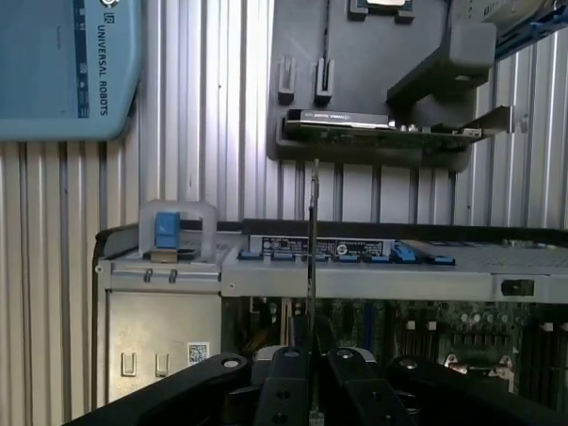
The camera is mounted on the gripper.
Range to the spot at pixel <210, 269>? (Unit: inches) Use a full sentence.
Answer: The camera's distance to the spot at pixel <210, 269> comes out to 8.3 inches.
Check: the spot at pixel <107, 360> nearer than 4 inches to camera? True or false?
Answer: False.
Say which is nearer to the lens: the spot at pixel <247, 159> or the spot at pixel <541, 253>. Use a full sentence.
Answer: When the spot at pixel <247, 159> and the spot at pixel <541, 253> are compared by distance to the camera, the closer is the spot at pixel <541, 253>.
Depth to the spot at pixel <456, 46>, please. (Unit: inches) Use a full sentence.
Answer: The range from the camera to the spot at pixel <456, 46> is 9.2 inches.
